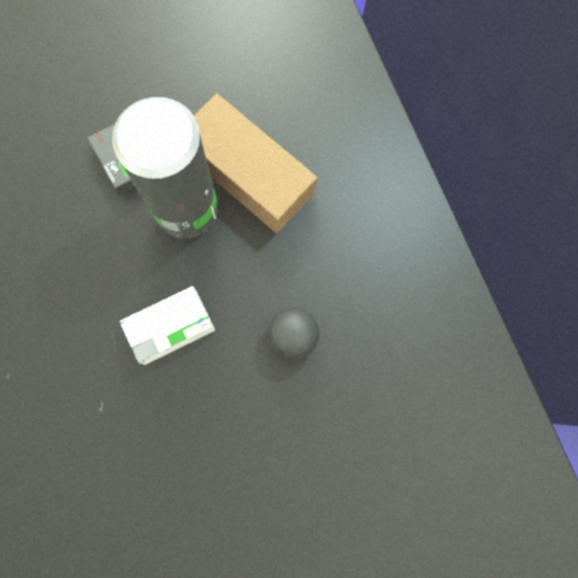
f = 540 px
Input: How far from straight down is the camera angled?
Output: 11°.
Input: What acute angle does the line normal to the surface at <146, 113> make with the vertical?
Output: 0°.
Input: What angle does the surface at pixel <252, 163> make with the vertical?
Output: 90°.
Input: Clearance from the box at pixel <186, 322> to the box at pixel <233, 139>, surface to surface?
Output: 8.1 cm.
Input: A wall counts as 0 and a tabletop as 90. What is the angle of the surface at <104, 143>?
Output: 90°.
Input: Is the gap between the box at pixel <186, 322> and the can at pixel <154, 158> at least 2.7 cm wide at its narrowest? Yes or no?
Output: Yes.
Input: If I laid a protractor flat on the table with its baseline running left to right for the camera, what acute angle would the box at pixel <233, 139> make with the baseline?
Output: 42°.
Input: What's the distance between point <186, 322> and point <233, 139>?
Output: 14.9 cm.
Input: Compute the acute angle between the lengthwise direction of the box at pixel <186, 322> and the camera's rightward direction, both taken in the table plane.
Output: 27°.
